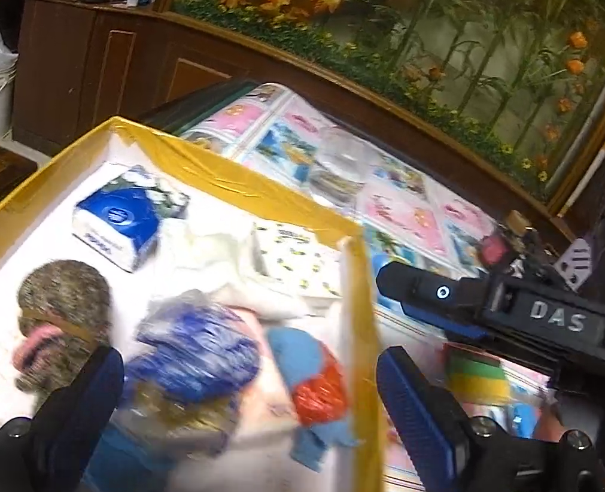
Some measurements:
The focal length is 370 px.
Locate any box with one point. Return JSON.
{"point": [358, 325]}

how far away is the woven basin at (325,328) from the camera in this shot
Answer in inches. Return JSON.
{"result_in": null}

